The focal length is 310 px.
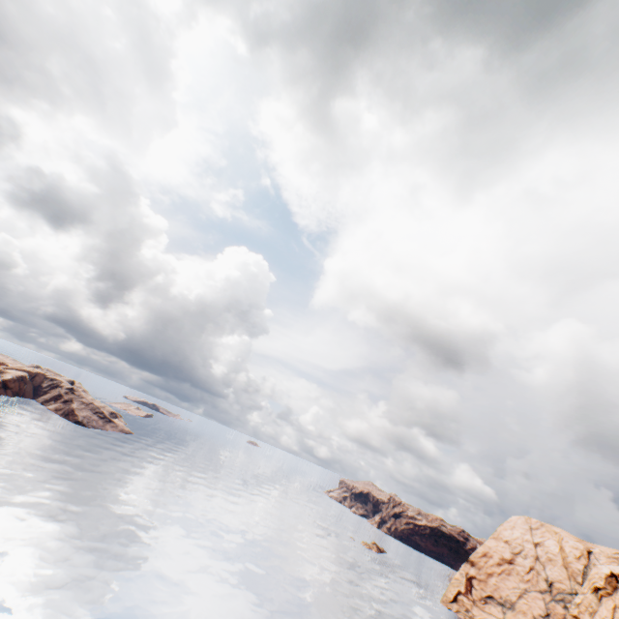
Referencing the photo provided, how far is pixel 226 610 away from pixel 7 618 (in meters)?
24.7

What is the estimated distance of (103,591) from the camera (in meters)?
36.0

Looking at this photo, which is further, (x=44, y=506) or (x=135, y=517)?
(x=135, y=517)

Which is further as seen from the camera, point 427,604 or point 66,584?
point 427,604

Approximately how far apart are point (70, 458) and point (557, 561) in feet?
402

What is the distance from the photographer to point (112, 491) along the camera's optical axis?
64.8 meters

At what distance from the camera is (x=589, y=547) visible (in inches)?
2968

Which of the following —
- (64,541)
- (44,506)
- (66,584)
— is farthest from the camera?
(44,506)

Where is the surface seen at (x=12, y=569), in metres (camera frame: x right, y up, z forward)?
(-32.52, -28.40, 33.84)

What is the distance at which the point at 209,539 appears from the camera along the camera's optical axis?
61.3m

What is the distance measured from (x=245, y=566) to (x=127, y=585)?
24098 millimetres

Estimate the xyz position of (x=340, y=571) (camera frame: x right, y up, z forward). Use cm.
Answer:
(742, -6176, 7306)

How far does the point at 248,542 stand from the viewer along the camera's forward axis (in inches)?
2665

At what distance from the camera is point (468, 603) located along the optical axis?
78.2m

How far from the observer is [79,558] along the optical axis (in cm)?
4003

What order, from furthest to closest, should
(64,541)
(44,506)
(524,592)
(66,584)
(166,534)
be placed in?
(524,592) → (166,534) → (44,506) → (64,541) → (66,584)

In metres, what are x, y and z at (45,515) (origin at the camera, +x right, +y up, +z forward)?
(-39.41, -30.88, 46.28)

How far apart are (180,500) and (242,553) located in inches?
940

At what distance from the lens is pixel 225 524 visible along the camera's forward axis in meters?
72.4

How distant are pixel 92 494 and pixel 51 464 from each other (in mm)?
14558

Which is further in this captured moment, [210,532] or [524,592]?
[524,592]

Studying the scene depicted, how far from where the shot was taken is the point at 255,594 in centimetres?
4853

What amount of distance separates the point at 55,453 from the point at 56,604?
54.1m
